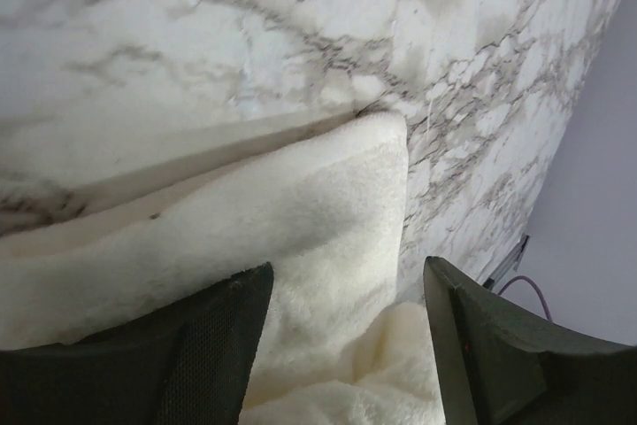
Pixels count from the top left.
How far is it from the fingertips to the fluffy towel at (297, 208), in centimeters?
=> Around 3.0 centimeters to the fluffy towel at (297, 208).
